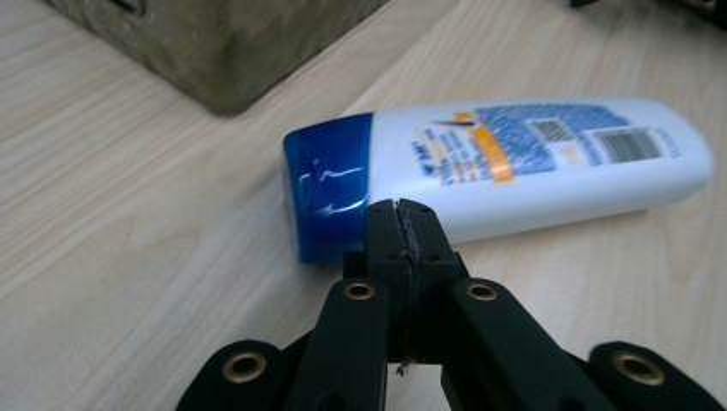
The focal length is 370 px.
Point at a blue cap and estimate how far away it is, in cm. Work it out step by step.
Pixel: (331, 187)
Opposite edges: (291, 196), (368, 185)
Apparent span = √((368 - 291)² + (196 - 185)²) = 78 px
Real span ≈ 2.4 cm
Distance = focal length · real span / apparent span = 370 · 2.4 / 78 = 11.4 cm
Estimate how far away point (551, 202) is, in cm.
13.2
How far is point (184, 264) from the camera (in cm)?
12.5
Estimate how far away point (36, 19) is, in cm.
17.3
